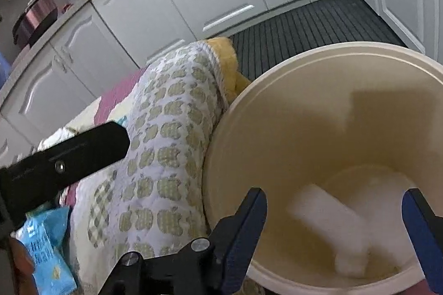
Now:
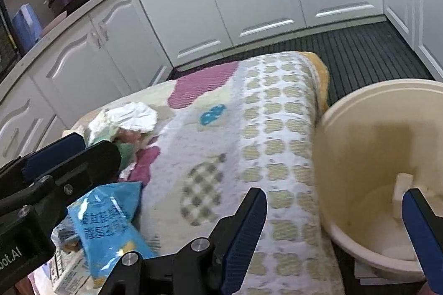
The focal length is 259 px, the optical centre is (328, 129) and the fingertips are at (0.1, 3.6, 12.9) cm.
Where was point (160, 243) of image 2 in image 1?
[78, 265]
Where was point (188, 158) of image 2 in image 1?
[96, 178]
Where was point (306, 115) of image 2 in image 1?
[186, 114]
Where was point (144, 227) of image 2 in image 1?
[71, 250]
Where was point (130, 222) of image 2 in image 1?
[57, 247]
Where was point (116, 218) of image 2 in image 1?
[46, 245]
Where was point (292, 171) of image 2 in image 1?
[157, 184]
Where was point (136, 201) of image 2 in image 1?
[64, 225]
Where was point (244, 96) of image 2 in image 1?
[140, 103]
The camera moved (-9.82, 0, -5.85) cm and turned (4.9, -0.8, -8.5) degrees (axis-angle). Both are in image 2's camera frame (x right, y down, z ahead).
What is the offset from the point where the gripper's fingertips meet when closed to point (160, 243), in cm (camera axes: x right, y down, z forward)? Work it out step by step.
Match in image 1: (78, 265)
Lens distortion: too large to triangulate
Depth by eye ~ 18.0 cm
Right of the camera ~ -15.2 cm
Down from the camera ~ 10.4 cm
From the fingertips = (right, down, depth) - fingertips = (-15.2, 10.4, 18.0) - (0.1, 3.6, 12.9) = (-15.3, 6.8, 5.1) cm
Would the fingertips close on that exact spot? no
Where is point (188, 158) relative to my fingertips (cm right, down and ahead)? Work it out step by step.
Match in image 1: (96, 178)
Lens distortion: too large to triangulate
Depth by eye ~ 24.3 cm
Right of the camera ~ -14.8 cm
Down from the camera ~ 3.1 cm
From the fingertips = (right, down, depth) - fingertips = (-14.8, 3.1, 24.3) - (0.1, 3.6, 12.9) = (-14.9, -0.5, 11.4) cm
Would the fingertips close on that exact spot? no
